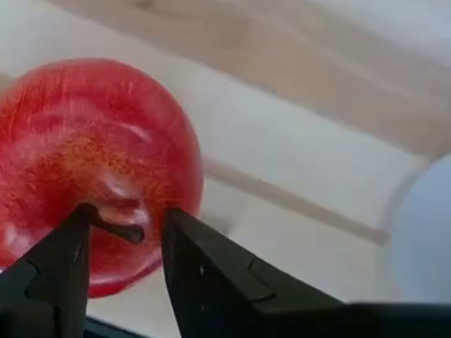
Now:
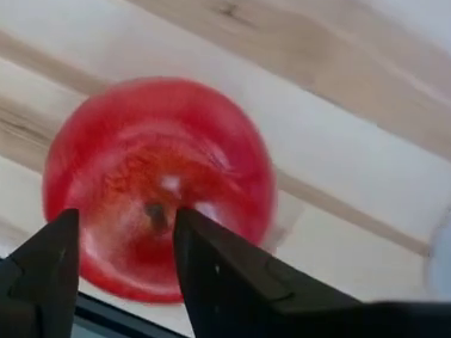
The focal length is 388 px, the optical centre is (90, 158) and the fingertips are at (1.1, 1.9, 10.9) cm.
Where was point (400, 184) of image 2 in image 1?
[345, 170]
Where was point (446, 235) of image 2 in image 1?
[399, 221]
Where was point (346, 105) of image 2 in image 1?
[278, 92]
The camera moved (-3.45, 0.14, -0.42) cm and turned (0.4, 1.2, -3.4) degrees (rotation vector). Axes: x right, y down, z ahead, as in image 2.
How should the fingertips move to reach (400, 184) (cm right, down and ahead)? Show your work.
Match in image 1: (345, 170)
Lens distortion: small
With the camera's turn undone = (345, 170) rotated by (-0.4, -1.2, 3.4) degrees = (332, 187)
Disparity in x = 332 − 400 = -68 px
Pixels from centre = 332 − 90 = 242 px
Depth = (focal length × move right − pixels from centre × move ahead) ÷ disparity = (388 × (-3.45) − 242 × (-0.42)) ÷ (-68) = (-1338.6 − (-101.64)) ÷ (-68) = -1236.96 ÷ (-68) = 18.2 cm
Right of the camera ≈ 14.7 cm
Down from the camera ≈ 1.2 cm
Offset = (right, down, depth) − fingertips = (14.7, 1.2, 18.2) − (1.1, 1.9, 10.9) = (13.6, -0.7, 7.3) cm
If I closed now, would that point be between the fingertips? no
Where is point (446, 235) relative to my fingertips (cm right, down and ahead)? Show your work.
Match in image 1: (399, 221)
Lens distortion: small
With the camera's turn undone = (399, 221) rotated by (-0.4, -1.2, 3.4) degrees = (382, 240)
Disparity in x = 382 − 446 = -64 px
Pixels from centre = 382 − 90 = 292 px
Depth = (focal length × move right − pixels from centre × move ahead) ÷ disparity = (388 × (-3.45) − 292 × (-0.42)) ÷ (-64) = (-1338.6 − (-122.64)) ÷ (-64) = -1215.96 ÷ (-64) = 19.0 cm
Right of the camera ≈ 17.7 cm
Down from the camera ≈ 3.9 cm
Offset = (right, down, depth) − fingertips = (17.7, 3.9, 19.0) − (1.1, 1.9, 10.9) = (16.6, 2.0, 8.1) cm
If I closed now, would that point be between the fingertips? no
